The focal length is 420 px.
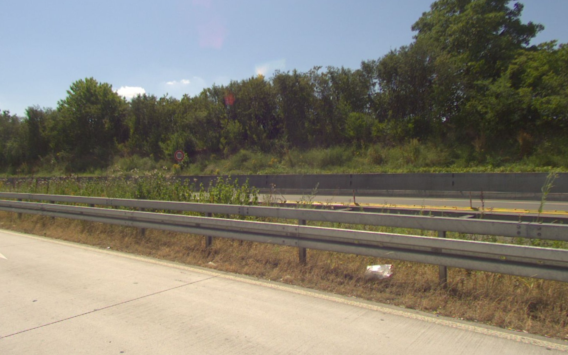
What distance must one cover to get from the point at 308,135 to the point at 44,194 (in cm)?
1672

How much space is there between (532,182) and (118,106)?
34447 mm

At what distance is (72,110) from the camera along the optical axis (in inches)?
1620

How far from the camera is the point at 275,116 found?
28.5 metres

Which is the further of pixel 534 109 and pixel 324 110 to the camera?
pixel 324 110

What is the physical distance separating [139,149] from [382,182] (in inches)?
895

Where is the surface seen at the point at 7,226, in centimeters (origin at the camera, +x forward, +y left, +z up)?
(1098, 758, -131)

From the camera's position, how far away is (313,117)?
86.3 feet

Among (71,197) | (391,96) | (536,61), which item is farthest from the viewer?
(391,96)

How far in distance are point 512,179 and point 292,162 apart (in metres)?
11.3

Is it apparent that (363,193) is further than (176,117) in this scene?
No

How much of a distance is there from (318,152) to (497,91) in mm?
9499

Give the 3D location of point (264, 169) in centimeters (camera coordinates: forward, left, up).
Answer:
(2603, 124, 48)

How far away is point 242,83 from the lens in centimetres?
3029

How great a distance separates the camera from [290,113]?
1097 inches

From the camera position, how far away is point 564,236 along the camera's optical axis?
4.57 metres

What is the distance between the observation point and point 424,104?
26.6m

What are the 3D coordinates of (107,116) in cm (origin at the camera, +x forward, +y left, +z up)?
(3883, 1688, 561)

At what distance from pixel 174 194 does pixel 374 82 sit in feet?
66.9

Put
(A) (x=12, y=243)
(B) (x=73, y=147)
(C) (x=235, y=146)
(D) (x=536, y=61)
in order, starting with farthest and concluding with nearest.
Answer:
(B) (x=73, y=147) → (C) (x=235, y=146) → (D) (x=536, y=61) → (A) (x=12, y=243)

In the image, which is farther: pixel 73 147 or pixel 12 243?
pixel 73 147

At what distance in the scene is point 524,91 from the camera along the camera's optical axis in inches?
748

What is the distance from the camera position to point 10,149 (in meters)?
43.2
